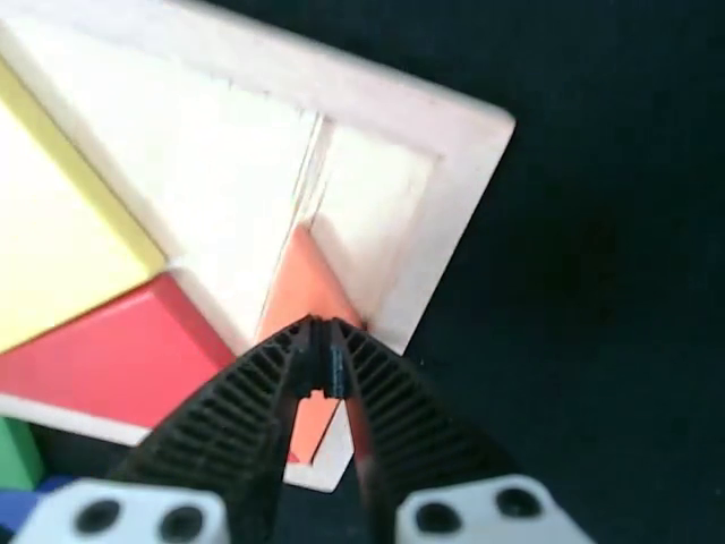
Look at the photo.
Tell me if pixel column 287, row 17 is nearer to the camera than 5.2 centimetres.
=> No.
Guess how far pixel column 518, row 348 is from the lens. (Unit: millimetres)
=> 130 millimetres.
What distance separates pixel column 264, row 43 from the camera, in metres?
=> 0.093 metres.
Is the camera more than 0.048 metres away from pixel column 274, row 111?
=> Yes.
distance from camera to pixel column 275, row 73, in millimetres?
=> 96 millimetres.
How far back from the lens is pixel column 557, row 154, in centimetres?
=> 10.3 centimetres.
